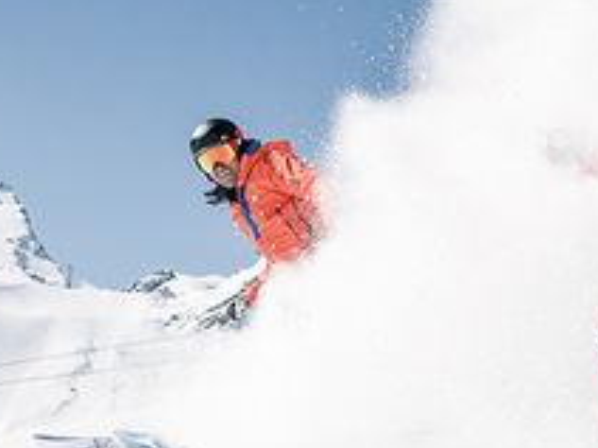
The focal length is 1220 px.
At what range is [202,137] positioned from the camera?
29.6 ft

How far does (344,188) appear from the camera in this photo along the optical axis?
852 cm

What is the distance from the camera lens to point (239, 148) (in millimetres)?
9026

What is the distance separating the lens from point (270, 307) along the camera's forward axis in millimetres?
8882

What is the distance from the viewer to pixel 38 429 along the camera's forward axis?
951 centimetres

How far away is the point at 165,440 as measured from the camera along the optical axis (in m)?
8.67

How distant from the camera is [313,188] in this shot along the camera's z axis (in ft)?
28.6

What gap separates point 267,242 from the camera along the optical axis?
880 cm
